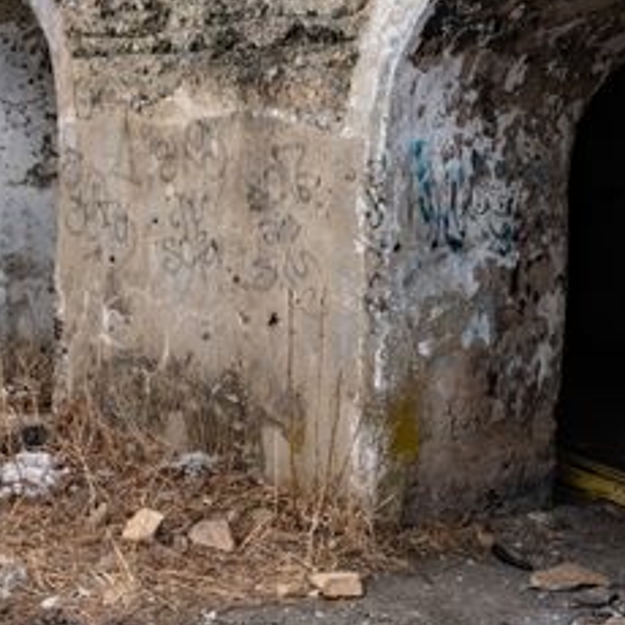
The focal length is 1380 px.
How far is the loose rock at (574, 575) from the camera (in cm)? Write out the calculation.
Endpoints: (528, 585), (604, 575)
Physical span: about 24.4 cm
Apparent span = sqrt((604 - 528)^2 + (585 - 575)^2) = 77 px
Depth = focal length * physical span / apparent span = 1380 * 24.4 / 77 = 437.3 cm
